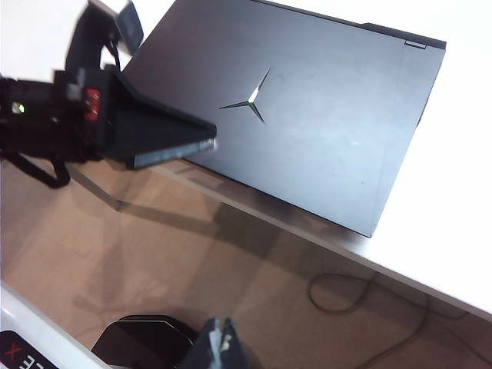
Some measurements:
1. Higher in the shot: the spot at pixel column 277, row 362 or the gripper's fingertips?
the gripper's fingertips
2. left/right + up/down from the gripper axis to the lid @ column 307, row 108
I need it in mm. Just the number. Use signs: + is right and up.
68, -54
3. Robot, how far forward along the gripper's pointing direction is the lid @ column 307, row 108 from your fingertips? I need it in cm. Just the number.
32.6
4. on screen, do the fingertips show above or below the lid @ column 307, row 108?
below
